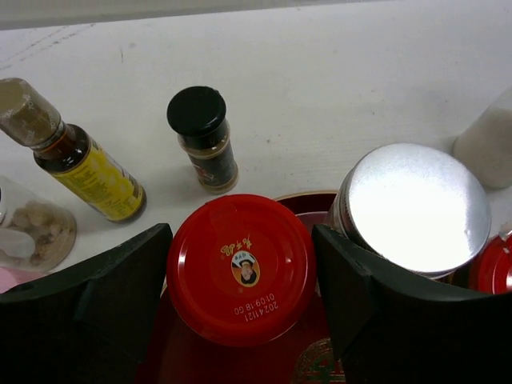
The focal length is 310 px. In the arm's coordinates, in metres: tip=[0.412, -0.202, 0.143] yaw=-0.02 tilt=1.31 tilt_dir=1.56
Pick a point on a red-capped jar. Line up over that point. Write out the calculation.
Red-capped jar: pixel (242, 266)
Spot straight below the gripper: (240, 231)
Error right in the image: about 0.002 m
Error up in the image: about -0.018 m
Image right, in the arm's axes = (cos(yaw), sin(yaw)) = (cos(-0.02), sin(-0.02)) = (1.000, -0.020)
Image up, in the arm's axes = (-sin(yaw), cos(yaw)) = (0.020, 1.000)
Move = error right * image right + error up * image up = 0.002 * (1.000, -0.020) + (-0.018) * (0.020, 1.000) = (0.002, -0.018) m
New position = tip + move = (0.412, -0.202) + (0.002, -0.018) = (0.414, -0.220) m
Length of the move = sqrt(0.002^2 + (-0.018)^2) = 0.018 m
Lined up to begin with (within 0.02 m)? 0.018 < 0.02, so yes
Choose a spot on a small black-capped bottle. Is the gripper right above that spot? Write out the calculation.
Small black-capped bottle: pixel (196, 111)
Spot straight below the gripper: (240, 231)
Error right in the image: about -0.032 m
Error up in the image: about 0.093 m
Image right, in the arm's axes = (cos(yaw), sin(yaw)) = (cos(-0.02), sin(-0.02)) = (1.000, -0.020)
Image up, in the arm's axes = (-sin(yaw), cos(yaw)) = (0.020, 1.000)
Move = error right * image right + error up * image up = -0.032 * (1.000, -0.020) + 0.093 * (0.020, 1.000) = (-0.030, 0.094) m
New position = tip + move = (0.412, -0.202) + (-0.030, 0.094) = (0.382, -0.108) m
Length of the move = sqrt((-0.030)^2 + 0.094^2) = 0.099 m
Lined up (within 0.02 m)? 0.099 >= 0.02, so no
